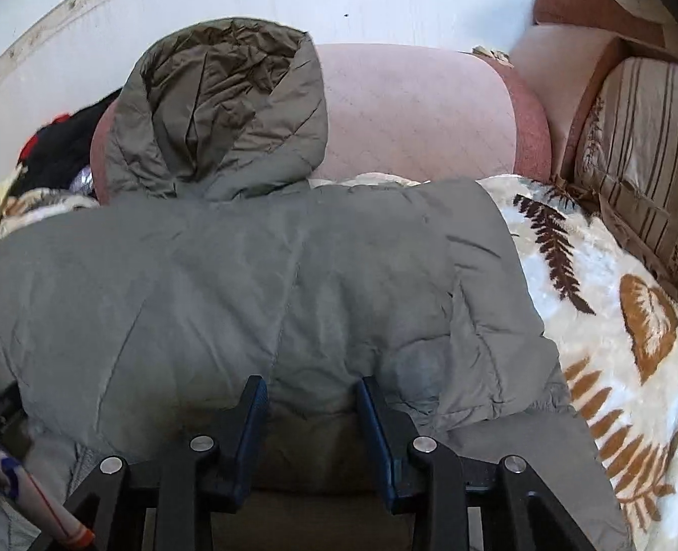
[INFO] estimated depth of the surface at column 533, row 239: 27.8cm
[INFO] distance from camera to the surface at column 300, row 52: 28.4cm
[INFO] viewer distance to the surface at column 90, row 133: 43.3cm
[INFO] distance the surface at column 119, row 435 to the surface at column 330, row 545: 9.4cm
[INFO] distance camera to the surface at column 242, row 429: 7.5cm
